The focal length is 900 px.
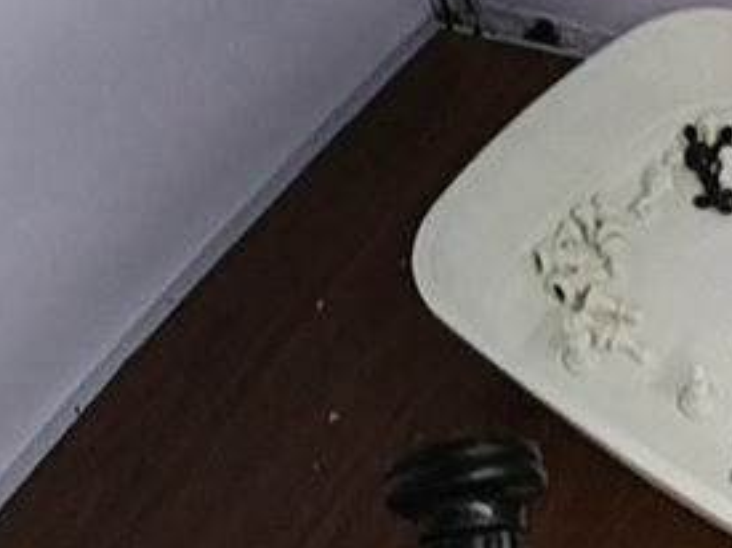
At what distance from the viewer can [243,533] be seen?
0.48 m

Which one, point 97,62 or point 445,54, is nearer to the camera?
point 97,62

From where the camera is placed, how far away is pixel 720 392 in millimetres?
430

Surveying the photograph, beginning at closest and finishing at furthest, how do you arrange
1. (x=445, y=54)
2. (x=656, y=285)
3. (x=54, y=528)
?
(x=656, y=285)
(x=54, y=528)
(x=445, y=54)

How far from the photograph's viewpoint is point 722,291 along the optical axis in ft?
1.53

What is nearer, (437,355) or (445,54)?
(437,355)

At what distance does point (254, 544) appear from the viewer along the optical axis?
47.1 cm

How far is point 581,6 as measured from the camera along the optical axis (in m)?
0.68

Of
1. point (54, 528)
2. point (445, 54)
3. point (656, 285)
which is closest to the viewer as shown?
point (656, 285)

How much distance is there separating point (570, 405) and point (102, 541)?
0.967 ft

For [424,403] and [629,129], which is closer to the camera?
[424,403]

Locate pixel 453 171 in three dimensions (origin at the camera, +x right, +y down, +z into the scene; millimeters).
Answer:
(60, -70, 604)

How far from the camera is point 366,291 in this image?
0.56 m

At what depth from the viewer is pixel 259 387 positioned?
540 mm

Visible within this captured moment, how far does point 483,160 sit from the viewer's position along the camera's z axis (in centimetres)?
48.2

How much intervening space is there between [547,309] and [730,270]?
107 millimetres

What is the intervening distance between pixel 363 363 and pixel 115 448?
0.17 metres

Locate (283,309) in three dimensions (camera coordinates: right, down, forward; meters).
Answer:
(-0.053, 0.023, 0.573)

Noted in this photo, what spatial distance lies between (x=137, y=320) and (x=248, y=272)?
0.294 ft

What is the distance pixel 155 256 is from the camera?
62.6 cm

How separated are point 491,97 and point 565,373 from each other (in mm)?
254

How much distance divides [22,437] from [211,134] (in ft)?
0.82

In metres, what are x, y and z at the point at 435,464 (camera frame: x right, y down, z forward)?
(0.007, 0.021, 0.097)
